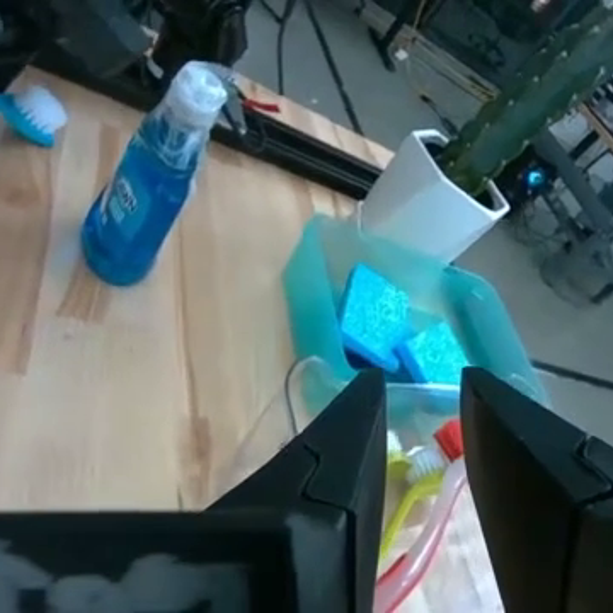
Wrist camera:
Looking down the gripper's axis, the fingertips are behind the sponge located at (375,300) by 38.4 cm.
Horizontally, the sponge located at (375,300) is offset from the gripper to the left.
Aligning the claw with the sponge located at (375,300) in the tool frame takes 1.7 cm to the left and 12.2 cm down.
